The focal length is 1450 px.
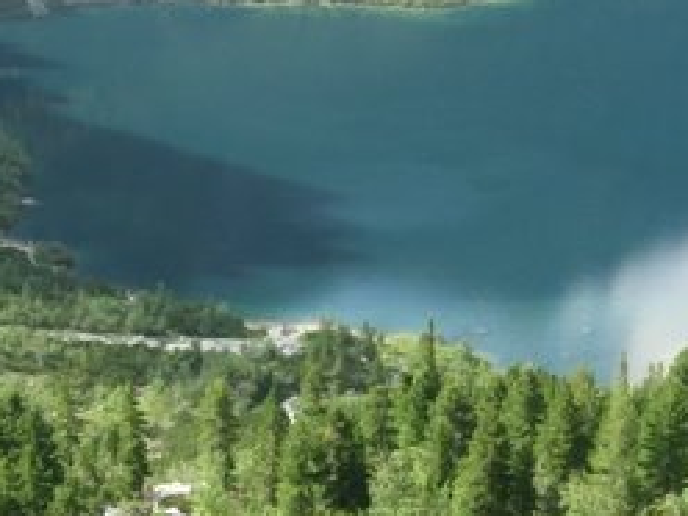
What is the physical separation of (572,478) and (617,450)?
2247 mm

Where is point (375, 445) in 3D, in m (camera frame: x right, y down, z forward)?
(1.57, 9.17, 70.59)

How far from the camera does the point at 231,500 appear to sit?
2607 inches

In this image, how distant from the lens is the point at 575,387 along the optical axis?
73791 millimetres

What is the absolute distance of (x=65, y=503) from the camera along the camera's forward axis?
5522cm

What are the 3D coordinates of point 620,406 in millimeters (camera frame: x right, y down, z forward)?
(12253, 6617, 64504)

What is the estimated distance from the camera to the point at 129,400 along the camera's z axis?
239ft

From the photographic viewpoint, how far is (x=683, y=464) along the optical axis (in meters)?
59.2

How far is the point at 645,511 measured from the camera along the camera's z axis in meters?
51.9

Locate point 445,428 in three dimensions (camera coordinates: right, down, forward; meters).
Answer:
(4.36, 7.36, 62.24)

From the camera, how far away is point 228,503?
65.7m

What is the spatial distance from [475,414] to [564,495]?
9.62m

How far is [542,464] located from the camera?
62.1 meters

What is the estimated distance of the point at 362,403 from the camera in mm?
79414
